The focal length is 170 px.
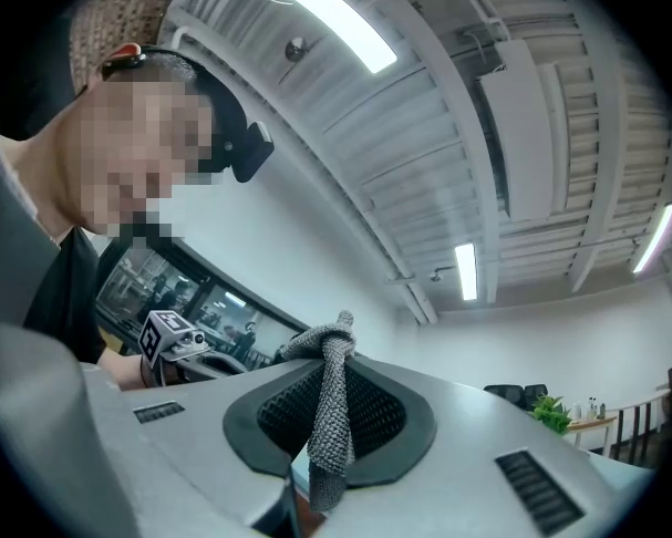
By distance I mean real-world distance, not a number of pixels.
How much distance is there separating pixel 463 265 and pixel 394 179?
147.9cm

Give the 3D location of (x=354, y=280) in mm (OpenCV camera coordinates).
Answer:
(332, 205, 2924)

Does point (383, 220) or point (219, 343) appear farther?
point (383, 220)

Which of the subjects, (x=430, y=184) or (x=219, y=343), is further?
(x=430, y=184)

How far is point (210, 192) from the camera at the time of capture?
1388mm

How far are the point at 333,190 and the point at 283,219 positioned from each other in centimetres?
71.0

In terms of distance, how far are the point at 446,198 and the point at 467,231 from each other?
0.721 meters

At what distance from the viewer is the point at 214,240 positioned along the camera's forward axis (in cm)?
139.4

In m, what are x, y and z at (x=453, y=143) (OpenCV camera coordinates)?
(1.367, -1.480, 1.456)

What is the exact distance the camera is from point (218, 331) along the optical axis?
150.1cm

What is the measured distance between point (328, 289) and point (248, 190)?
1.658 metres

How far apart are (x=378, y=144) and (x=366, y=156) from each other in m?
0.218

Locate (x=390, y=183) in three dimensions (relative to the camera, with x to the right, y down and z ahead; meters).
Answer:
(0.762, -1.213, 2.158)

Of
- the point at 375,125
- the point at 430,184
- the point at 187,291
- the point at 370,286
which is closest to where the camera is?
the point at 187,291

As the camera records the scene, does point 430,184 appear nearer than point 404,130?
No

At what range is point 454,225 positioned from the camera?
227.3 centimetres

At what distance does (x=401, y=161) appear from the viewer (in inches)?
73.52

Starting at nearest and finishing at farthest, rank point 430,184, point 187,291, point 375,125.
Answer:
1. point 187,291
2. point 375,125
3. point 430,184

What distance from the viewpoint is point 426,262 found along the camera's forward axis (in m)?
3.099

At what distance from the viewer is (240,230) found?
63.12 inches

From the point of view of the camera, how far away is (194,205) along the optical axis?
1262 millimetres

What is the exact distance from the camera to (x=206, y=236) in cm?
134.4

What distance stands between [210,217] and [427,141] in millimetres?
2521
